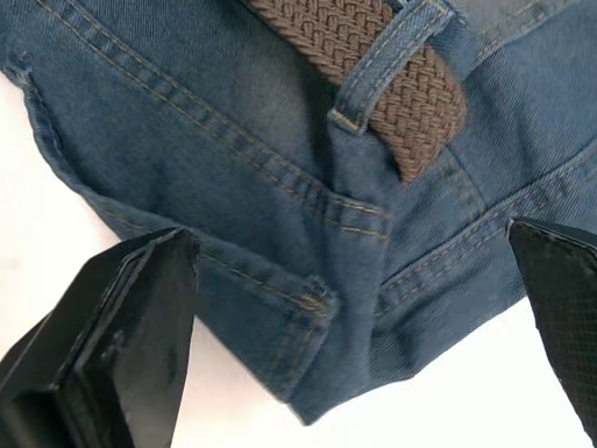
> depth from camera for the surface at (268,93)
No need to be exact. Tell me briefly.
It's about 6 in away.
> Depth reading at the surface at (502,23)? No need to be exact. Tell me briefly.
It's roughly 7 in from the lens.
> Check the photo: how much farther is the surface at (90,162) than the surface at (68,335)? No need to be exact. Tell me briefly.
4 in.
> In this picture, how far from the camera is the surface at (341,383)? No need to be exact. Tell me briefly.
6 in.
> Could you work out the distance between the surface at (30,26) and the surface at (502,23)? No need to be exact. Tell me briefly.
Best guess: 7 in.
